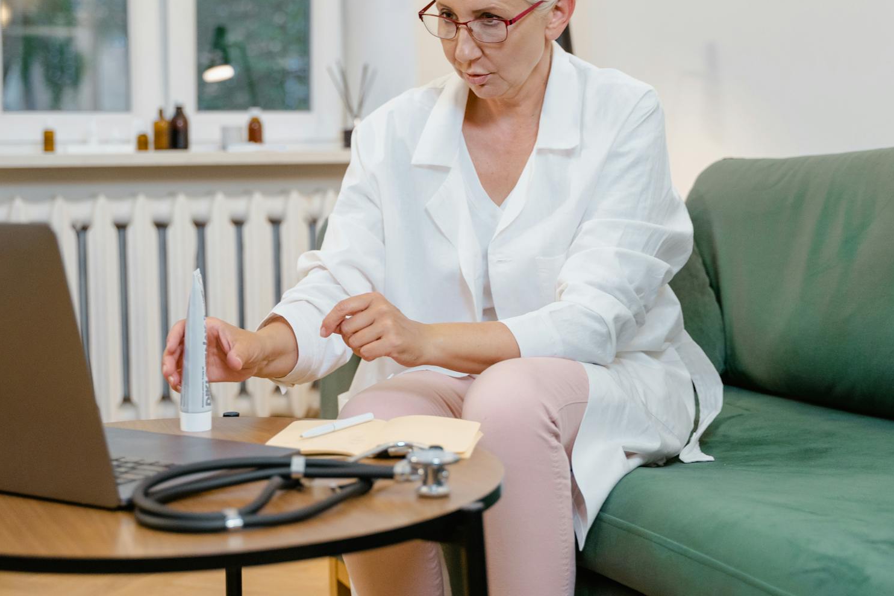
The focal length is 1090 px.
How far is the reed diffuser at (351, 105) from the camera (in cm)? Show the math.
Endpoints: (333, 67), (349, 147)
Physical size ~ 25.3 cm
Size in pixels = sqrt((349 - 333)**2 + (147 - 67)**2) = 82 px
Depth = focal length * physical size / size in pixels = 1090 * 25.3 / 82 = 336.3 cm
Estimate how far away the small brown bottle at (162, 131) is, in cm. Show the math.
Endpoints: (161, 108), (161, 150)
Physical size ~ 12.1 cm
Size in pixels = 150 - 108 = 42 px
Depth = focal length * physical size / size in pixels = 1090 * 12.1 / 42 = 314.0 cm
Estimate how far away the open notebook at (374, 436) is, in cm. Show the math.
Endpoints: (274, 435), (481, 437)
Physical size ~ 19.9 cm
Size in pixels = sqrt((481 - 274)**2 + (437 - 435)**2) = 207 px
Depth = focal length * physical size / size in pixels = 1090 * 19.9 / 207 = 104.8 cm
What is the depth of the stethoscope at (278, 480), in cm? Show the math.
Endpoints: (132, 503), (446, 474)
Physical size ~ 25.3 cm
Size in pixels = sqrt((446 - 132)**2 + (503 - 474)**2) = 315 px
Depth = focal length * physical size / size in pixels = 1090 * 25.3 / 315 = 87.5 cm
